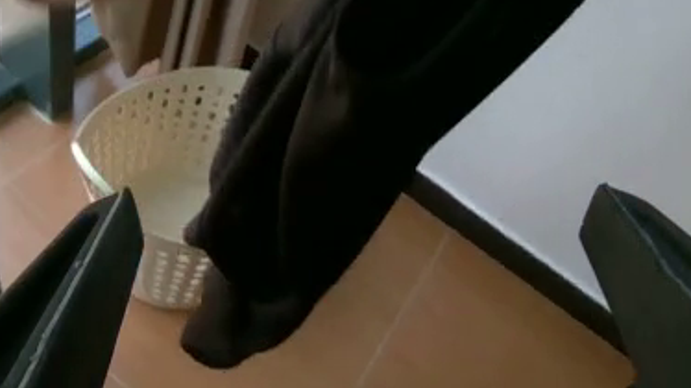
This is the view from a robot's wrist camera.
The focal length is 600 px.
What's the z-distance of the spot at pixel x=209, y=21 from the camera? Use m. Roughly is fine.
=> Maybe 1.30 meters.
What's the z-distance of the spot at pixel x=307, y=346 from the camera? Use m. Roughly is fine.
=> Maybe 1.22 meters.
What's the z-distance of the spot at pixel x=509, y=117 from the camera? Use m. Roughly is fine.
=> Maybe 1.32 meters.
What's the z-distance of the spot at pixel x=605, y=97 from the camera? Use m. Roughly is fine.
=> Maybe 1.19 meters.
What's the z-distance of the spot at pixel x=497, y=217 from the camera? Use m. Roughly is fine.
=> Maybe 1.49 meters.
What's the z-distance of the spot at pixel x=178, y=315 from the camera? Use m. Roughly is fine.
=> Maybe 1.15 meters.
